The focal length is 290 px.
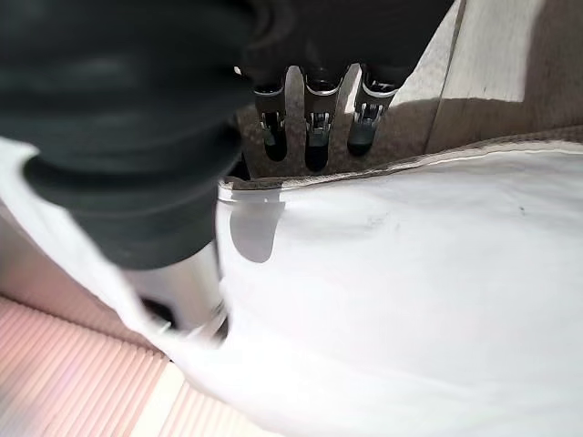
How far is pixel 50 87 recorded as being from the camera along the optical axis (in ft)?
0.338

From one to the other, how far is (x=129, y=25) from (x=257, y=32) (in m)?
0.064

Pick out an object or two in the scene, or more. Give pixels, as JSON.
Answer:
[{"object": "duvet", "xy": [410, 291]}]

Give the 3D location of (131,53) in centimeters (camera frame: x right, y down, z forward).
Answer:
(-5.0, -6.1, 9.8)

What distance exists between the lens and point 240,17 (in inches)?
4.12

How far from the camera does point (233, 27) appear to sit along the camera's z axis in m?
0.106

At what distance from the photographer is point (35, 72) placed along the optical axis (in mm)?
99

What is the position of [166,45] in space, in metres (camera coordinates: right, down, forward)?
(-0.039, -0.065, 0.101)

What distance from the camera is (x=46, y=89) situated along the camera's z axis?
0.103 m

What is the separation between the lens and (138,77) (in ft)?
0.342

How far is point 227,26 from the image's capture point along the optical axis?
104mm

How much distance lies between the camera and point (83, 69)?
9.8 centimetres
